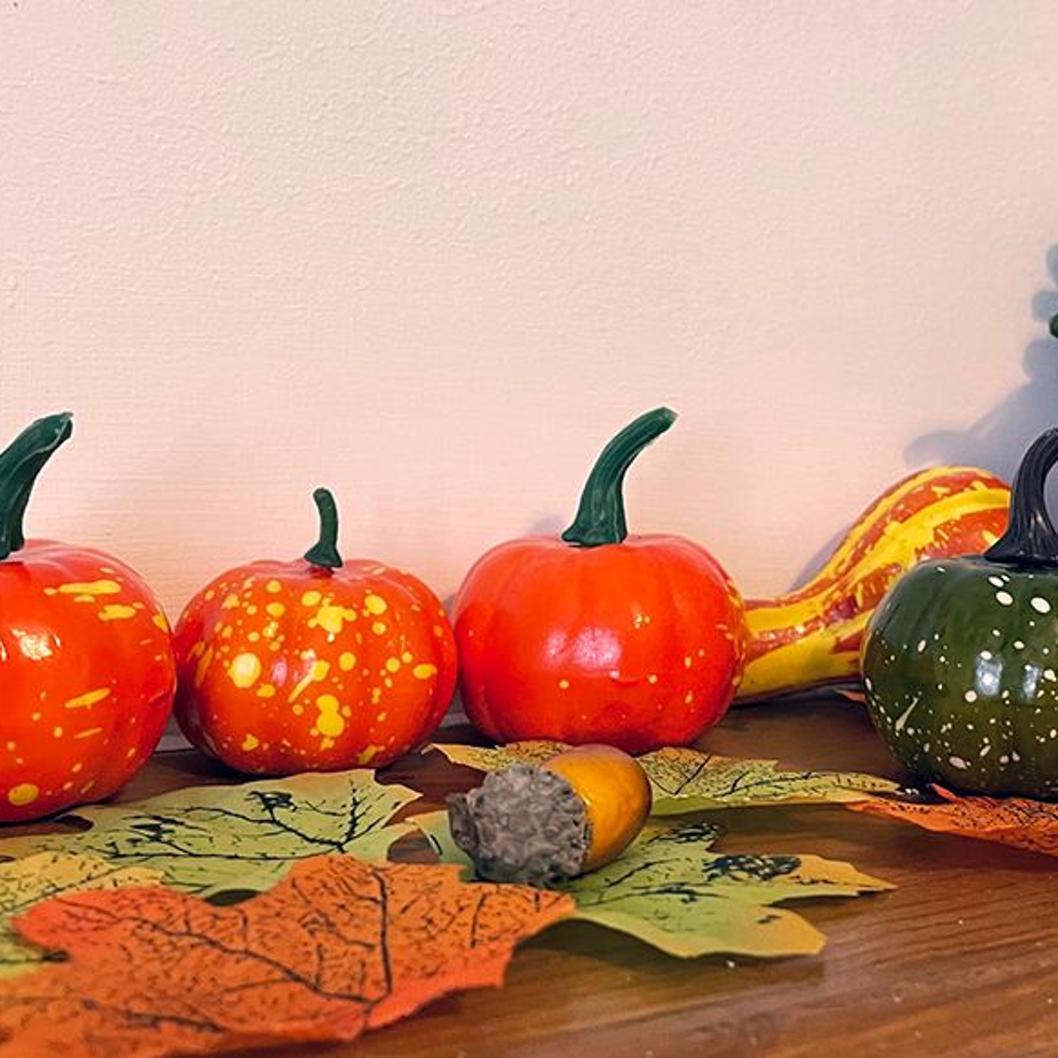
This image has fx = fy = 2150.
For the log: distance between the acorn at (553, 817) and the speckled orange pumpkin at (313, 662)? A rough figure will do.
101 millimetres
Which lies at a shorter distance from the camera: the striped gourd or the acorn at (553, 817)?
The acorn
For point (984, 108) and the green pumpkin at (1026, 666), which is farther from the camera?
Point (984, 108)
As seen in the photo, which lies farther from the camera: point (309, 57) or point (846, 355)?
Point (846, 355)
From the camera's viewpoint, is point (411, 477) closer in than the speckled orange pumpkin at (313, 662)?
No
